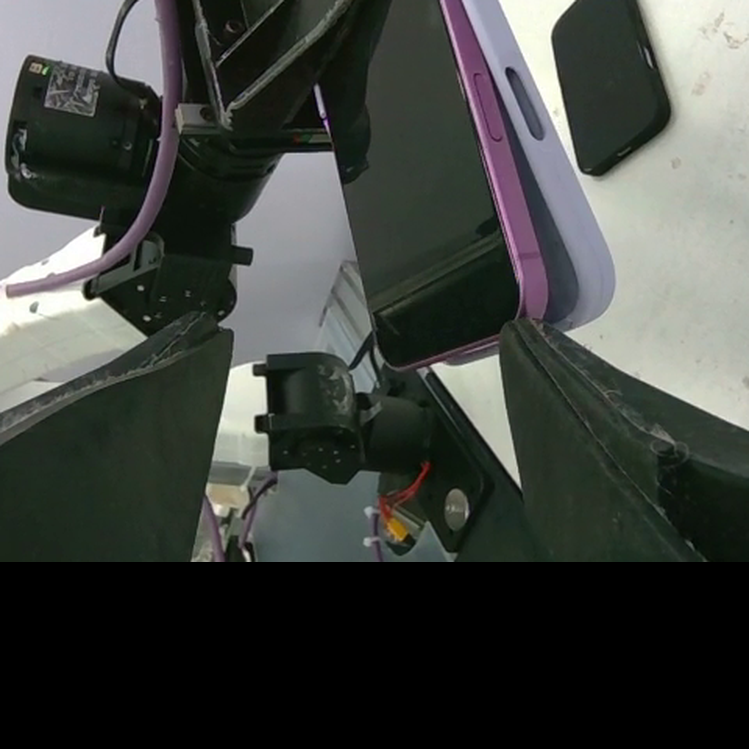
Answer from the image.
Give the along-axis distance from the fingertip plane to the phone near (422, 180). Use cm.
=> 4.3 cm.
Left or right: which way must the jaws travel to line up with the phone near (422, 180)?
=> Right.
